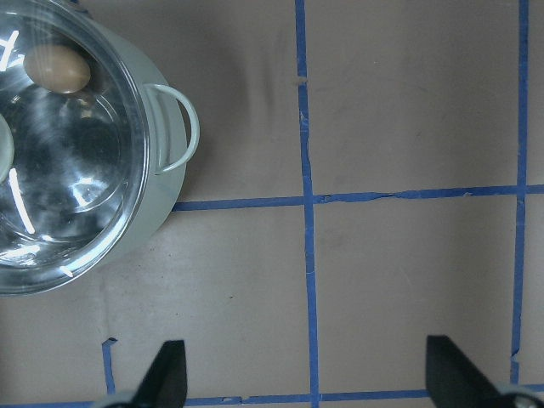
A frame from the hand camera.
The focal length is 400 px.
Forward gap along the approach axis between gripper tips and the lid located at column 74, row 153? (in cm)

24.7 centimeters more.

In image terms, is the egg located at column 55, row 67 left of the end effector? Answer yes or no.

Yes.

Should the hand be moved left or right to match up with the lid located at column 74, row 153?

The answer is left.

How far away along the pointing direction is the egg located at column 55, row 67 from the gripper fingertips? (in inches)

8.6 inches in the pointing direction.

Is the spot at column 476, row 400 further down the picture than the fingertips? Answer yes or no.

Yes.

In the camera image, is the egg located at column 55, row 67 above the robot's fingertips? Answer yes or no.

Yes.

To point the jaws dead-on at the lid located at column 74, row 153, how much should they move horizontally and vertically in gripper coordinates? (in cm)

Go 21.3 centimeters to the left and 8.2 centimeters up.

